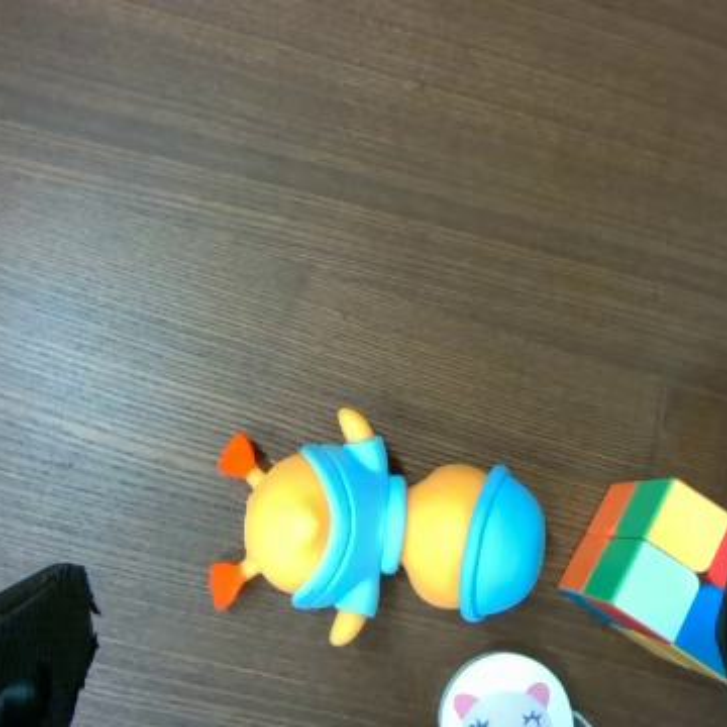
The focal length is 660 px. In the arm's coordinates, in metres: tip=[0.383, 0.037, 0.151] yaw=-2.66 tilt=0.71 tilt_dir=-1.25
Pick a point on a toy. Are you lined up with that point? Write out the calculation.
Toy: at (342, 524)
Going straight down, the gripper lands at: (355, 559)
Offset right in the image ~ -0.004 m
Offset up in the image ~ 0.011 m
Image right, in the arm's axes = (cos(yaw), sin(yaw)) = (cos(-2.66), sin(-2.66)) = (-0.886, -0.463)
Image up, in the arm's axes = (-sin(yaw), cos(yaw)) = (0.463, -0.886)
Move = offset right * image right + offset up * image up = -0.004 * (-0.886, -0.463) + 0.011 * (0.463, -0.886) = (0.009, -0.008) m
Goal = tip + move = (0.383, 0.037) + (0.009, -0.008) = (0.392, 0.029) m
Distance to move = sqrt(0.009**2 + (-0.008)**2) = 0.012 m
Lined up (within 0.02 m)? 0.012 < 0.02, so yes
